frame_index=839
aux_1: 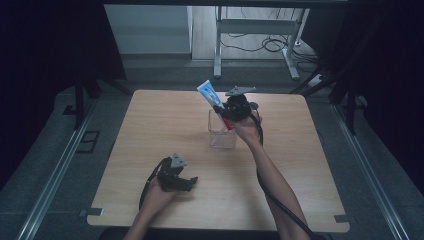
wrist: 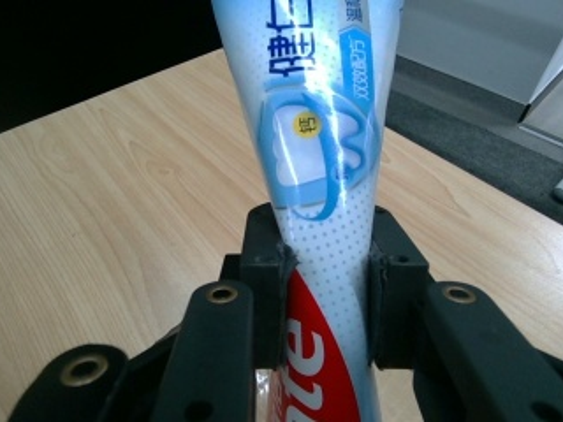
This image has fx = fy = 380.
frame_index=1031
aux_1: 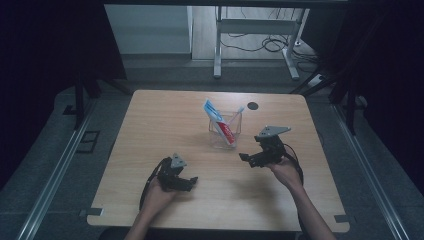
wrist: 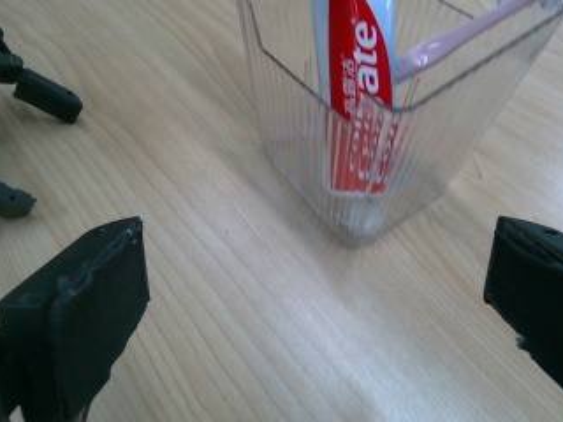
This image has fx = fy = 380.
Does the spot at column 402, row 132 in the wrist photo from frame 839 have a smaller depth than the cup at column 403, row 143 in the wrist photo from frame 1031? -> no
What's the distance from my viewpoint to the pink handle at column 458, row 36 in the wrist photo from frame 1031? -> 6.7 inches
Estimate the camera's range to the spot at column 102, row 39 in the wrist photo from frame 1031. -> 13.4 inches
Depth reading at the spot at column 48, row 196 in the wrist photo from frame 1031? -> 9.6 inches
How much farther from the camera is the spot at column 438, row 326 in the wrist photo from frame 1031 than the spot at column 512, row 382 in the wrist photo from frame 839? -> 5.6 inches
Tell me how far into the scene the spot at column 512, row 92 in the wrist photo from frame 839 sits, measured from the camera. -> 52.8 inches
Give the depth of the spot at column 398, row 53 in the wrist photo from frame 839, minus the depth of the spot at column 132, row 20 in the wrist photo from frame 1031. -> 48.1 inches
